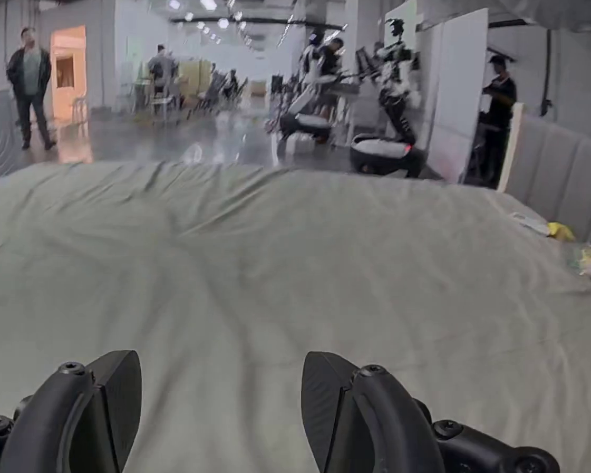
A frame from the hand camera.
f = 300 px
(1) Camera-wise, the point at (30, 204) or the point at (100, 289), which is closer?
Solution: point at (100, 289)
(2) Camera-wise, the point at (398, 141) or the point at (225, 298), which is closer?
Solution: point at (225, 298)
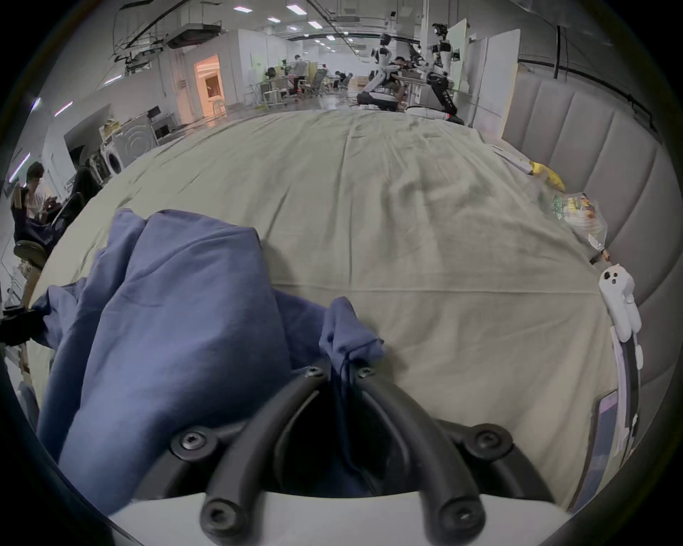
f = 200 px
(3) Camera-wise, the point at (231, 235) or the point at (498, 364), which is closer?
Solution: point at (498, 364)
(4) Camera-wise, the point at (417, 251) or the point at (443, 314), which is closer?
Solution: point at (443, 314)
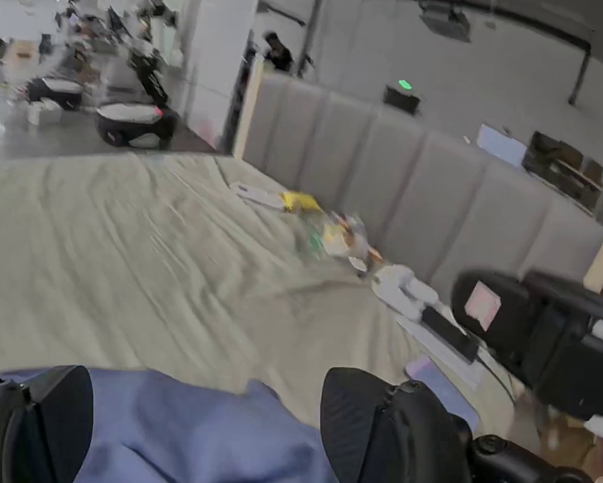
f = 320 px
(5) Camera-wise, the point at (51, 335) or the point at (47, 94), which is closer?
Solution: point at (51, 335)
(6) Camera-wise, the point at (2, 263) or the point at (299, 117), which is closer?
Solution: point at (2, 263)
